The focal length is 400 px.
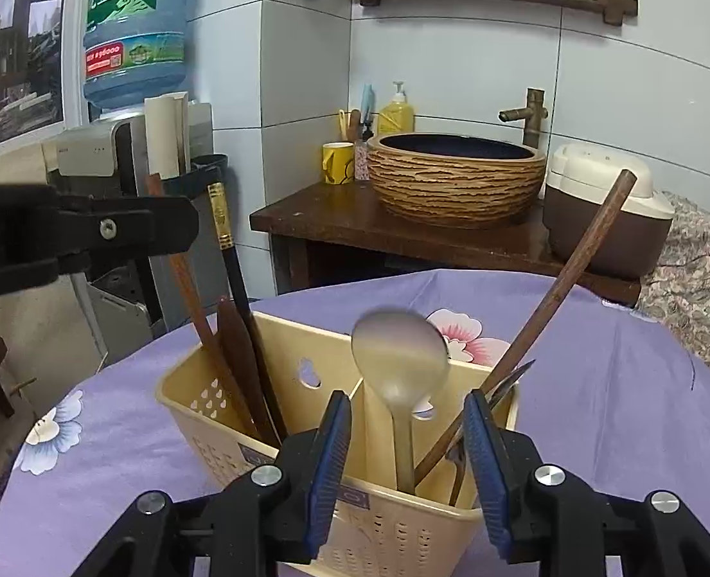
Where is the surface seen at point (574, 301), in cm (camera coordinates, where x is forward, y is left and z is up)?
(45.8, -28.3, -1.6)

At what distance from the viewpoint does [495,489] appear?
2.87 inches

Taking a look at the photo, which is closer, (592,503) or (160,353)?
(592,503)

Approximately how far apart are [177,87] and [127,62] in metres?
0.162

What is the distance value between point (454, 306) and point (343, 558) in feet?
1.130

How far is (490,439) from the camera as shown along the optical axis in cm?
8.9

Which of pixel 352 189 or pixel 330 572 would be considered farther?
pixel 352 189

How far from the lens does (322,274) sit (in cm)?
93.7

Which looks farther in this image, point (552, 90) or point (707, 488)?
point (552, 90)

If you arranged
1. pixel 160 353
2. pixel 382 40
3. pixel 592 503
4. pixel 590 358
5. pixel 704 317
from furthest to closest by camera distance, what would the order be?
1. pixel 382 40
2. pixel 704 317
3. pixel 160 353
4. pixel 590 358
5. pixel 592 503

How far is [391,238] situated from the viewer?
713 mm

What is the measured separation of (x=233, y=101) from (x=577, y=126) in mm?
855

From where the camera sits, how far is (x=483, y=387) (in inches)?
5.95

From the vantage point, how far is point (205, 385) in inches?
7.09

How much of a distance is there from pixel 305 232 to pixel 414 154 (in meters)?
0.270

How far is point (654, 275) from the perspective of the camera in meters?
0.549

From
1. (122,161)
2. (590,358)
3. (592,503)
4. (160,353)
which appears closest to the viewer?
(592,503)

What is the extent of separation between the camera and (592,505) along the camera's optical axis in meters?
0.058

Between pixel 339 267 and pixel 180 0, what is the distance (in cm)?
79.0

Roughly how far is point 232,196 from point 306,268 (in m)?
0.275

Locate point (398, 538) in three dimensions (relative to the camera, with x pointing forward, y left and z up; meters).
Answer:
(0.129, -0.014, -0.095)

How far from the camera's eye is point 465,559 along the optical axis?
20.9 centimetres

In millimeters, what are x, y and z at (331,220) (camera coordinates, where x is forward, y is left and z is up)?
(779, 48, 134)
